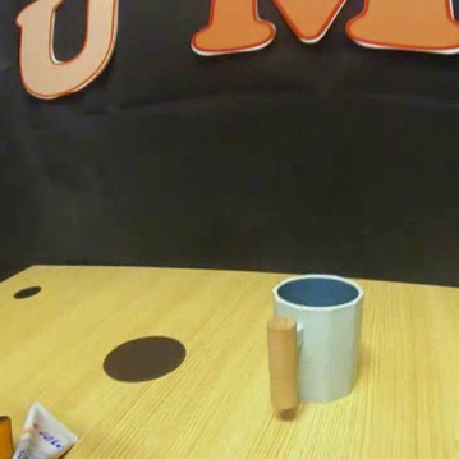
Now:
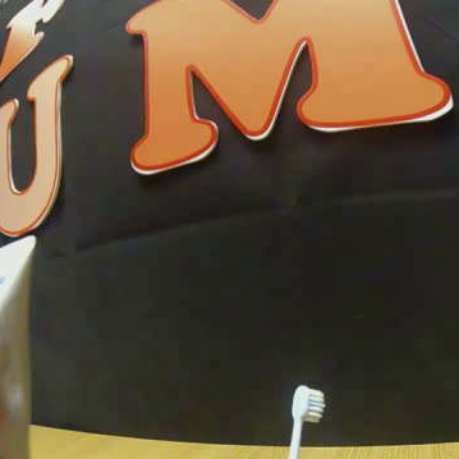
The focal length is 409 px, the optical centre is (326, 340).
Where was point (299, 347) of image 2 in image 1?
[305, 200]
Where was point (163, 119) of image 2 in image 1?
[226, 15]
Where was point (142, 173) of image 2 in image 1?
[200, 53]
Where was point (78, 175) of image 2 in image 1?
[129, 52]
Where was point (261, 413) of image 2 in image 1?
[266, 247]
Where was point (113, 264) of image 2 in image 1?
[158, 123]
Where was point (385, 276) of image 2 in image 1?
[389, 156]
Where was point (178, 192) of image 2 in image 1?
[227, 72]
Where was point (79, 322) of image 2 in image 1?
[114, 172]
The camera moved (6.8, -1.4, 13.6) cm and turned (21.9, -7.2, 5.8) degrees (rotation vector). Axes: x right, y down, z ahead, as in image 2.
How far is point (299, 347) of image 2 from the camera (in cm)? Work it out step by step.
Match in image 1: (305, 200)
Lens distortion: too large to triangulate
Depth by eye: about 42.4 cm
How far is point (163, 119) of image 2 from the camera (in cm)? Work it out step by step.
Match in image 1: (226, 15)
Lens distortion: too large to triangulate
Depth by eye: about 36.6 cm
